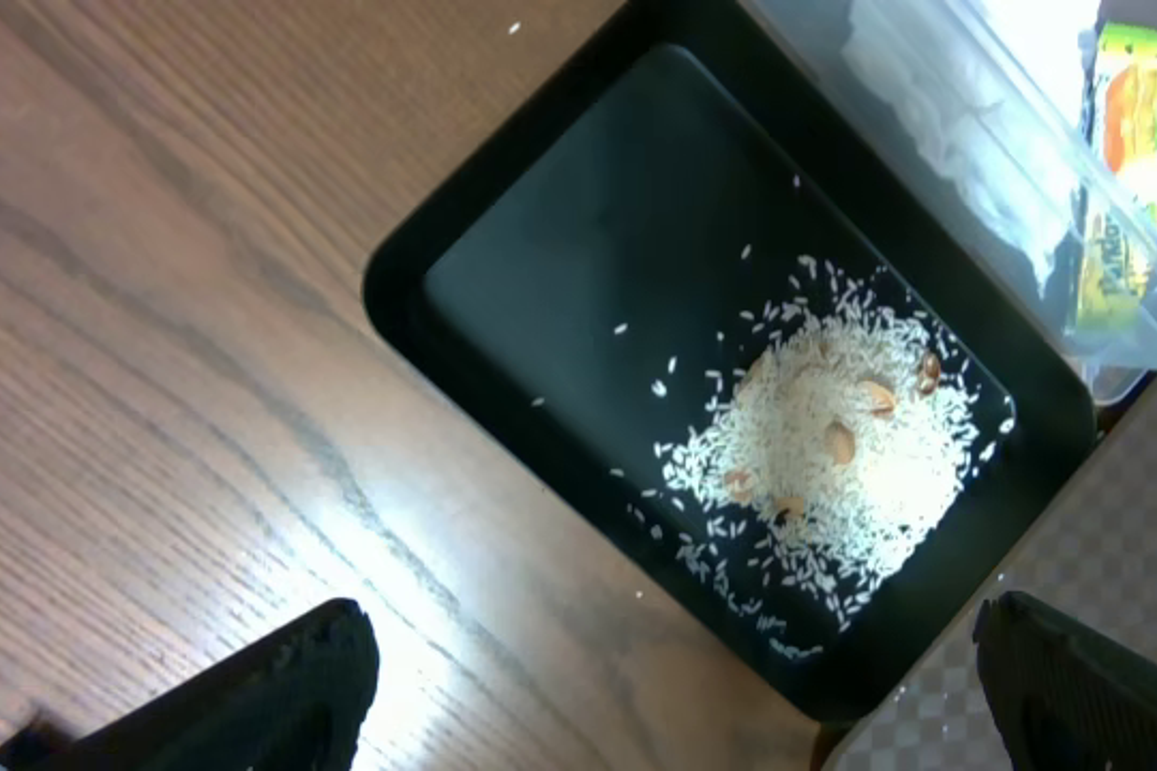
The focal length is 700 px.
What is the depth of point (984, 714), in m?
0.341
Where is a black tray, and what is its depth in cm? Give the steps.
Position in the image: (577, 236)
Endpoints: (508, 125), (994, 564)
Span in pixels = sqrt((994 - 508)^2 + (564 - 125)^2) = 655 px
True span ≈ 28.1 cm
Depth = focal length * true span / span in pixels = 700 * 28.1 / 655 = 30.0 cm
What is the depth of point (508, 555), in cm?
30.0
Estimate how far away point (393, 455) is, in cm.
28.9
